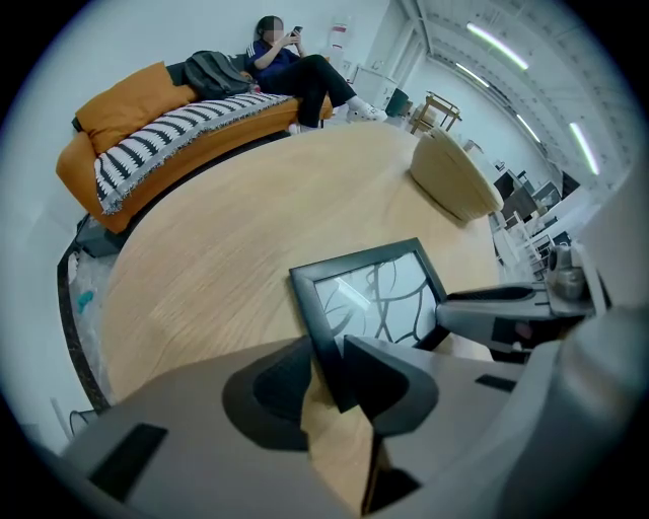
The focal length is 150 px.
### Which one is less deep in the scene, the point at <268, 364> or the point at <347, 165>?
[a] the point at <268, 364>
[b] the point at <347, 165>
[a]

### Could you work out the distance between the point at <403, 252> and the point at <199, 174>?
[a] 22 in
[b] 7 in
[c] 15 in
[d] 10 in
[d]

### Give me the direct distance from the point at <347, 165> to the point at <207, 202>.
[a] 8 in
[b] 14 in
[a]

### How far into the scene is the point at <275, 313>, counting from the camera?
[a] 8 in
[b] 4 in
[b]

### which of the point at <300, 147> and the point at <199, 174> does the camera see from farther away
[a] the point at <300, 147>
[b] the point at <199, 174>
[a]

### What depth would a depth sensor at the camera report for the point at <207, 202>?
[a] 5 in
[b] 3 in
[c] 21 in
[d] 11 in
[a]

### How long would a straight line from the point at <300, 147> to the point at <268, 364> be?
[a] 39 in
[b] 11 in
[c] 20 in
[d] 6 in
[b]

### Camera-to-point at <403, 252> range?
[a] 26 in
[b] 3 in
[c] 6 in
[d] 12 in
[c]

